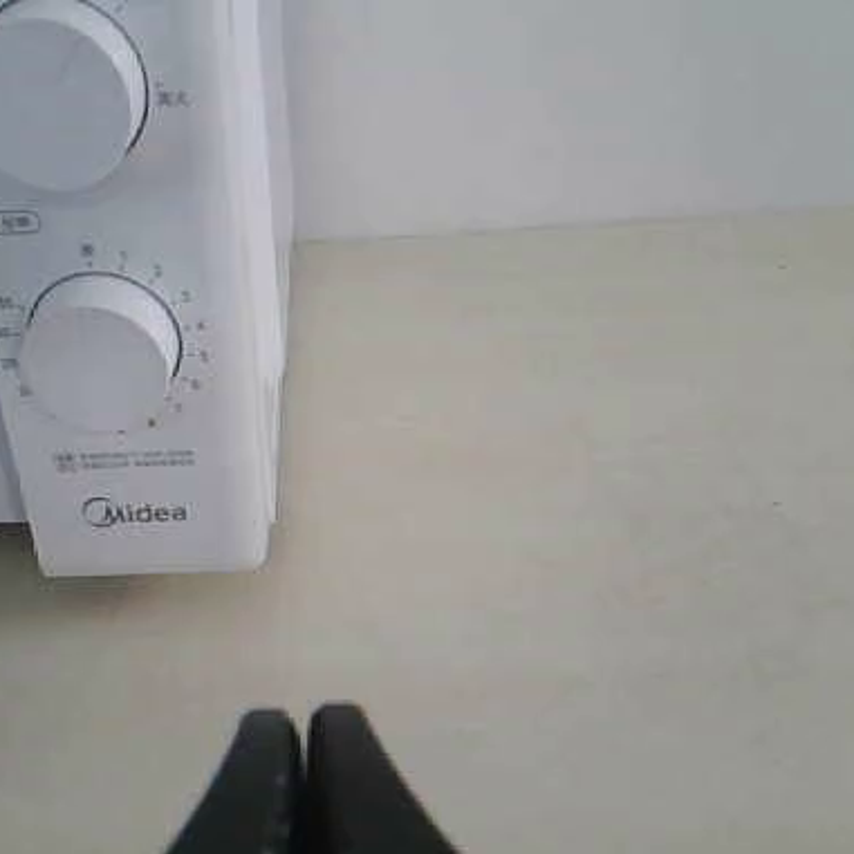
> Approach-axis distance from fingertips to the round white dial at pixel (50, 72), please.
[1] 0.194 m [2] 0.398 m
1
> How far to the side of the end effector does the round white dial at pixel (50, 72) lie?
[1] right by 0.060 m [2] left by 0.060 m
2
